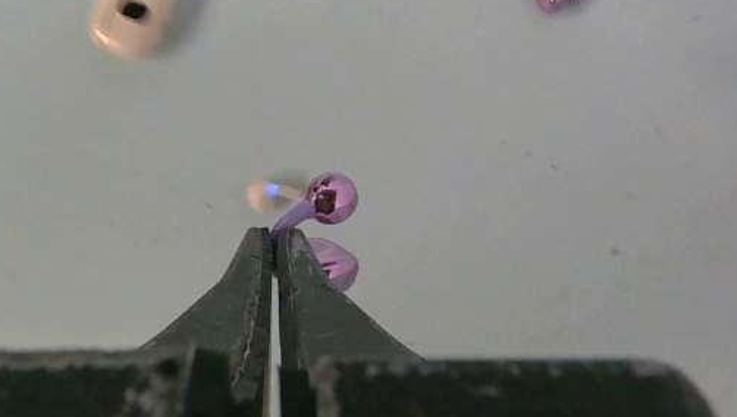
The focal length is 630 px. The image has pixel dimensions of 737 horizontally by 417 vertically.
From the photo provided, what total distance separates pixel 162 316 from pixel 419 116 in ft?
0.638

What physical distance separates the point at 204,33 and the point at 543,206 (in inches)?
9.02

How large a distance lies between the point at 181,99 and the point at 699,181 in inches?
12.03

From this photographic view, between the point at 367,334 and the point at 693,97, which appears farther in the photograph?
the point at 693,97

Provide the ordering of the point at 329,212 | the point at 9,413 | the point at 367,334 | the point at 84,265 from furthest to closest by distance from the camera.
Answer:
the point at 84,265
the point at 329,212
the point at 367,334
the point at 9,413

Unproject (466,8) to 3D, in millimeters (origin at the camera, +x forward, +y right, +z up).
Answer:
(387, 58, 122)

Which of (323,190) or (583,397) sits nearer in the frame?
(583,397)

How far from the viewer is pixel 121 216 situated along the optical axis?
1.224 ft

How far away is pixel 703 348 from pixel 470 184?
153mm

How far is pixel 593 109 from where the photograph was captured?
38.5 cm

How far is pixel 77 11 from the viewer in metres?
0.381

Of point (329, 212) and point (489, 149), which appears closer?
point (329, 212)

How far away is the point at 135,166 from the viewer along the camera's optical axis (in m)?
0.375

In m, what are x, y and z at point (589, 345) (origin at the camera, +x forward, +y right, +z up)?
(0.375, 0.120, -0.075)

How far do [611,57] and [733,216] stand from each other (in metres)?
0.111

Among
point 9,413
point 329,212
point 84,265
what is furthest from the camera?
point 84,265

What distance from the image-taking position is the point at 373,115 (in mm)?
381

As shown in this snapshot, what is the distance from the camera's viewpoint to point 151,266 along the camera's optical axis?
371mm

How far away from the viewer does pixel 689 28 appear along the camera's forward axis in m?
0.390

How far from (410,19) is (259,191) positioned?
0.139 m

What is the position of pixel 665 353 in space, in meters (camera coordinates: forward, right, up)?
(0.376, 0.161, -0.079)

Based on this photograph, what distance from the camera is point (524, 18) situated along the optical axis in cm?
38.7

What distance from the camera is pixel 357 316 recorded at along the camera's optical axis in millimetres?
94
